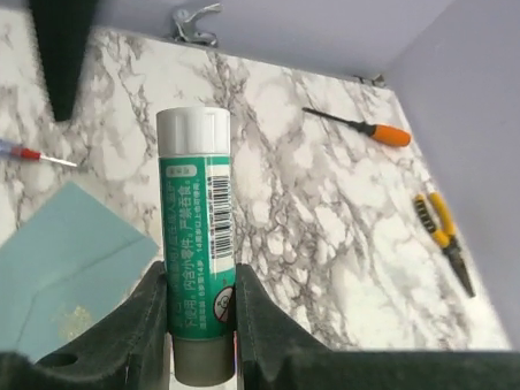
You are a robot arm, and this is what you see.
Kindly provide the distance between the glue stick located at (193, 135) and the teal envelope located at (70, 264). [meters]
around 0.326m

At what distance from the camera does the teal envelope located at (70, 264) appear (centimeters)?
around 40.4cm

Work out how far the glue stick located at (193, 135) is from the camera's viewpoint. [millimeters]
around 112mm

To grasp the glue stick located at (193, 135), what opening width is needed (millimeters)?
around 18mm

